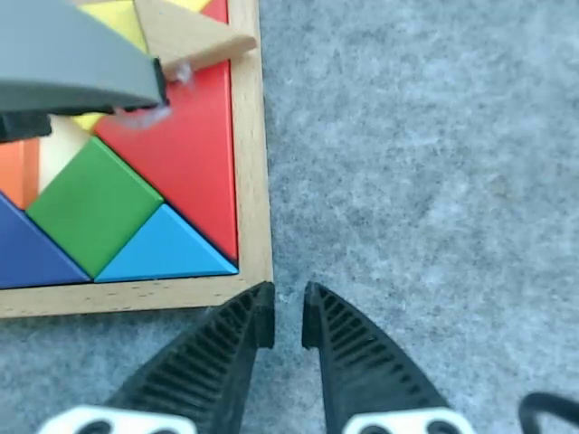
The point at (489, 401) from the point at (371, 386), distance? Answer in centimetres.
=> I get 6.8 cm.
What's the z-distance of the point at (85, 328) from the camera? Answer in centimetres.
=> Depth: 14.5 cm.
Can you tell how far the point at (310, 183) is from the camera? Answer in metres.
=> That's 0.144 m.
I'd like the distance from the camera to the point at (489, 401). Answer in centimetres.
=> The camera is 12.9 cm from the point at (489, 401).
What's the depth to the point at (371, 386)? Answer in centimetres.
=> It's 8.5 cm away.
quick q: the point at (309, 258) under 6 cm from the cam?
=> nope
